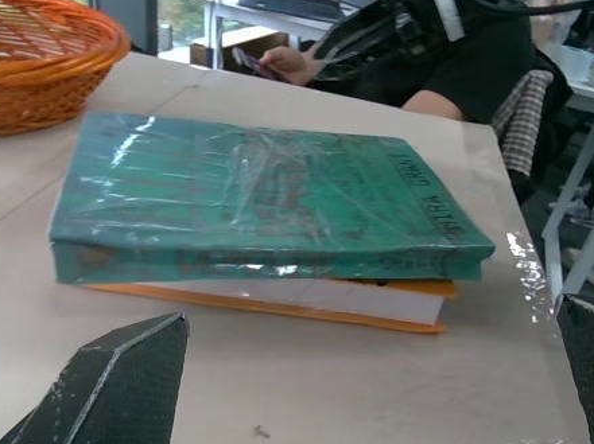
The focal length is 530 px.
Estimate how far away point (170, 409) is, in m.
0.094
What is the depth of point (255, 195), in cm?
30.3
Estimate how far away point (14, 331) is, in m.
0.234
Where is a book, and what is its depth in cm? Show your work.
Position in the image: (167, 201)
Opposite edges: (59, 198), (453, 198)
Size in the image = 453 - 59 = 394 px
Real size ≈ 22.5 cm
Depth = focal length × real size / size in the image = 530 × 22.5 / 394 = 30.3 cm
